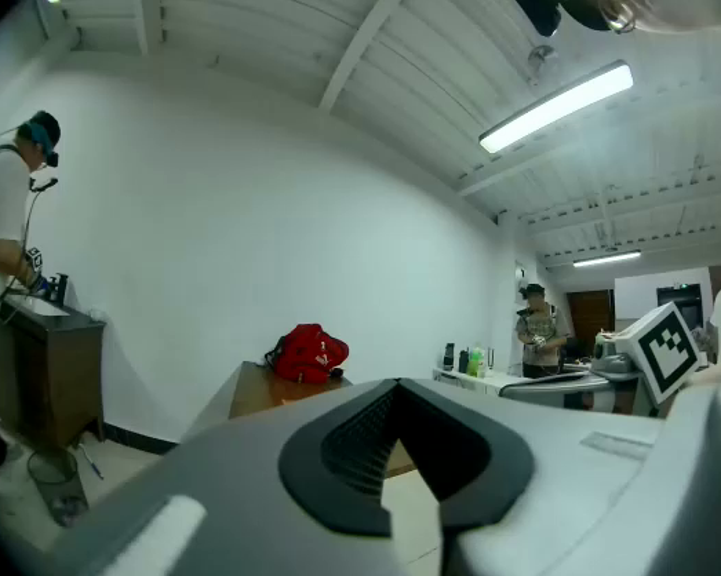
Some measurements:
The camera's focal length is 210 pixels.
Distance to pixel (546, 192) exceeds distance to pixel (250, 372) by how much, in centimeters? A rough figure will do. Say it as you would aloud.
Eighty-six centimetres

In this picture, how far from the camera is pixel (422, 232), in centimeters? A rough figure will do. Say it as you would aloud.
One hundred eighty-two centimetres

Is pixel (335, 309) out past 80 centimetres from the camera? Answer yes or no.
Yes

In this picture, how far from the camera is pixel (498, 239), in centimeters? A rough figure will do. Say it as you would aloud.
Two hundred forty-eight centimetres

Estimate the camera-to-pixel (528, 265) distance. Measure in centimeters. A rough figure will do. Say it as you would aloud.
Two hundred fifty centimetres

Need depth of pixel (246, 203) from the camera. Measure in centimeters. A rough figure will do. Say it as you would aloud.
One hundred eighteen centimetres

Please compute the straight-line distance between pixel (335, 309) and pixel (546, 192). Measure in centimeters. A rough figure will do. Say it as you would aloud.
Two hundred eighty-one centimetres

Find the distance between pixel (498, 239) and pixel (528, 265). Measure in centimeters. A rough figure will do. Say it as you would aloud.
Sixty-eight centimetres

